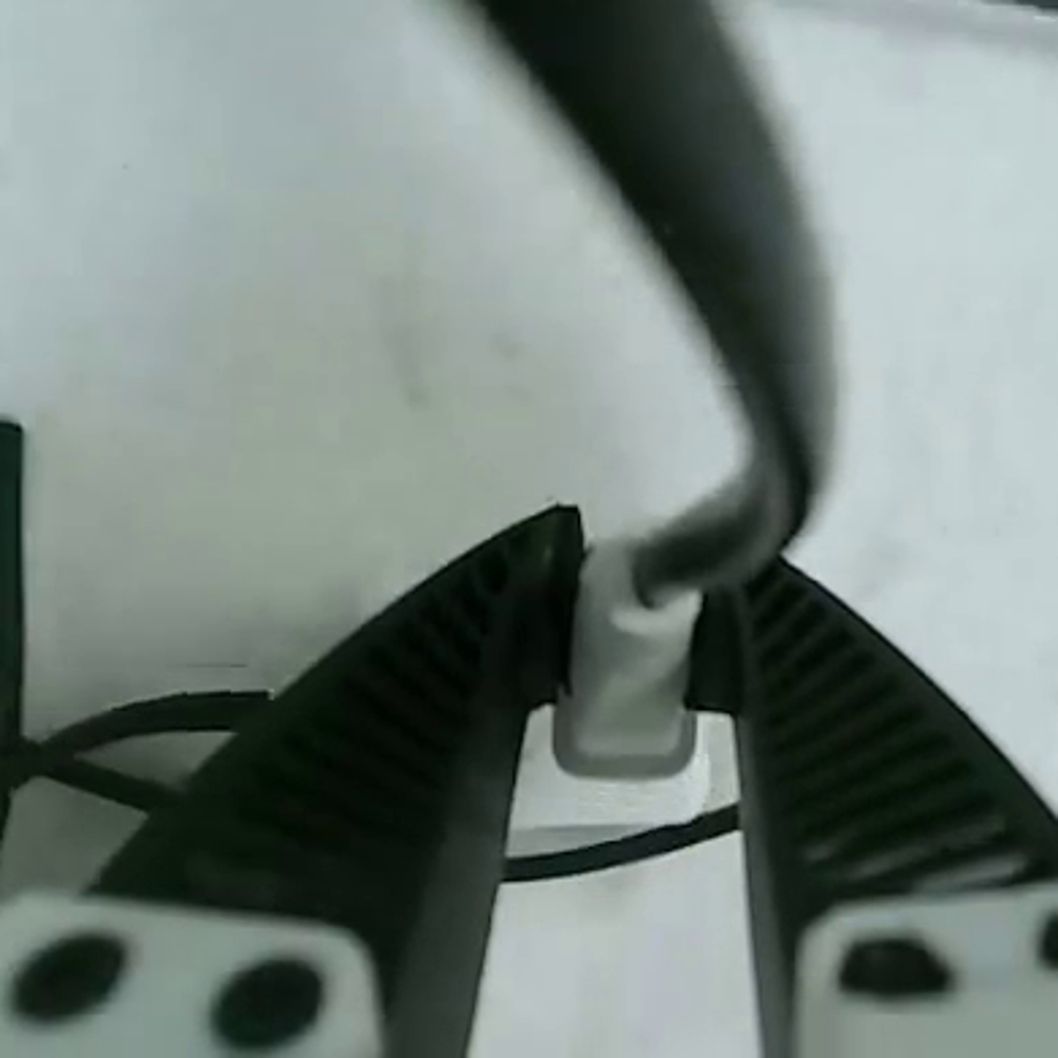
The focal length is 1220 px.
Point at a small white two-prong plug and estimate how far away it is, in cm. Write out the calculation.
Location: (617, 706)
Endpoints: (571, 657), (687, 668)
Apparent size = sqrt((687 - 571)^2 + (668 - 657)^2) = 117 px
Real size: about 1.2 cm
Distance = focal length * real size / apparent size = 1220 * 1.2 / 117 = 12.5 cm
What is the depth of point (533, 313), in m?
0.184
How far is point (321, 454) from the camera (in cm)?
17.8
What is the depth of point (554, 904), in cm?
16.5
